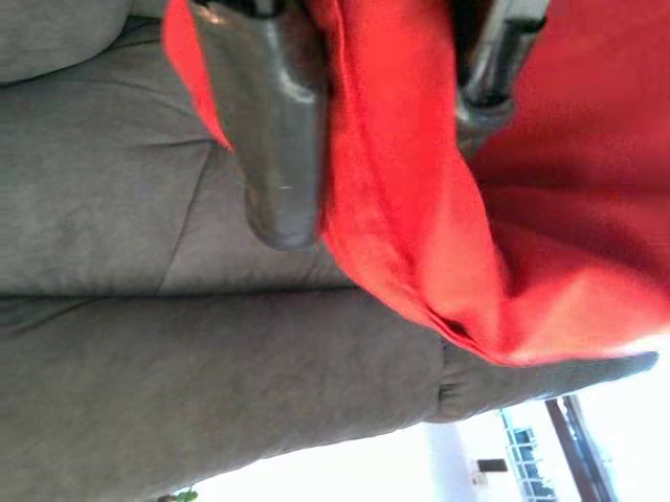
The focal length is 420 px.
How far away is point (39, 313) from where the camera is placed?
16.18 inches

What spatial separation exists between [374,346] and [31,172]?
1.486ft

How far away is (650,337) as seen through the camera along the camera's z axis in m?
0.07

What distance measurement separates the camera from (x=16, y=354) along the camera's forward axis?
1.280 feet

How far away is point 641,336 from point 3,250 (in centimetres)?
51.3

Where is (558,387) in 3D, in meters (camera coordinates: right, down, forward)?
(0.438, 0.272, 0.813)

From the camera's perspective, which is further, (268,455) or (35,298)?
(268,455)

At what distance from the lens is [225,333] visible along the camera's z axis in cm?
48.2

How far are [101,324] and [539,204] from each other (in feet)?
1.50

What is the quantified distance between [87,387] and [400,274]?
445 millimetres

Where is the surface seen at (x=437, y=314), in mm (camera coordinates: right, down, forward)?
(17, 11, 69)

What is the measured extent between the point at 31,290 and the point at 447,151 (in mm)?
498

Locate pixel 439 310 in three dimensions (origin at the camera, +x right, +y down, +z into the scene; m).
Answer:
(0.017, 0.010, 0.068)

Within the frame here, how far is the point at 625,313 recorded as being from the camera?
7.1 cm

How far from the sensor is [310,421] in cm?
53.6

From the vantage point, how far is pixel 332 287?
1.948 ft

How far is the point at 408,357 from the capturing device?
621 millimetres

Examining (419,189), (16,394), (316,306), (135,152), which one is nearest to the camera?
(419,189)

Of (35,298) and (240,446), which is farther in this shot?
(240,446)

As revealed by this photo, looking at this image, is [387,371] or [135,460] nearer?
[135,460]

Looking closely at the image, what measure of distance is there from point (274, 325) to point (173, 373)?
128mm

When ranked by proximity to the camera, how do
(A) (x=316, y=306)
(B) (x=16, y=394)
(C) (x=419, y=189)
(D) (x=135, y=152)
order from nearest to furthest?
(C) (x=419, y=189) → (B) (x=16, y=394) → (D) (x=135, y=152) → (A) (x=316, y=306)

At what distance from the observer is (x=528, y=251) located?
7.6cm
